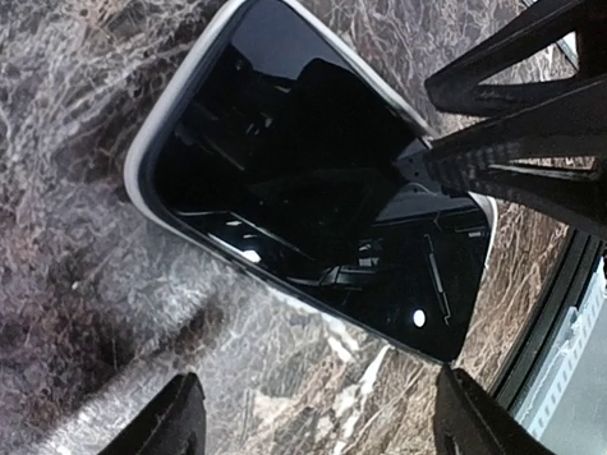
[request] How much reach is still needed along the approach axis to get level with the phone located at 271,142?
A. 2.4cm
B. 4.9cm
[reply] B. 4.9cm
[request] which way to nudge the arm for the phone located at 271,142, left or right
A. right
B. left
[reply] B. left
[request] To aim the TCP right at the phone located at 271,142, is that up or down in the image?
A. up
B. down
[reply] A. up
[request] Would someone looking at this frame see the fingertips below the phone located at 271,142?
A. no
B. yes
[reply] B. yes
